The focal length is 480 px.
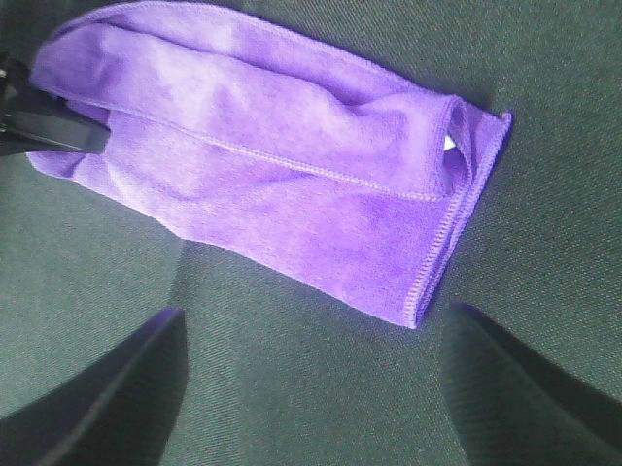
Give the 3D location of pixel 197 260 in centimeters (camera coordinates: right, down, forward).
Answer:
(-7.5, 2.9, 32.1)

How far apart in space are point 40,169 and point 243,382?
208mm

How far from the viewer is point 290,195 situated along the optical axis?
0.28 meters

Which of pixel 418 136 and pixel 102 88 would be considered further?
pixel 102 88

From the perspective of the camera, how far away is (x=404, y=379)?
0.27 m

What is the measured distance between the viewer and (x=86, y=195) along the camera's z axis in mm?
352

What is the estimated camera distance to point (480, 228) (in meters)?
0.25

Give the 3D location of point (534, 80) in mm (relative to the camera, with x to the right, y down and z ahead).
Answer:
(108, -66, 238)

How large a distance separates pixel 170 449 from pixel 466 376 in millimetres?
300

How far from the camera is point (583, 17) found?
0.747ft

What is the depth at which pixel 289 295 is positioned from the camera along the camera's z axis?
11.70 inches

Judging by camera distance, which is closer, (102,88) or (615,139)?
(615,139)

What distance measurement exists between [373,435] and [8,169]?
336 mm

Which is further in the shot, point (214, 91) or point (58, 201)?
point (58, 201)

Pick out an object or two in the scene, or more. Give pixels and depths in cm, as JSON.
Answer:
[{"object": "whole strip", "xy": [291, 184], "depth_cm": 27.5}]

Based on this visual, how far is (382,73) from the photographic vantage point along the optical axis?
261 mm

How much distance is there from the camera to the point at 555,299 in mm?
241

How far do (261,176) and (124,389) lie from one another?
0.21m
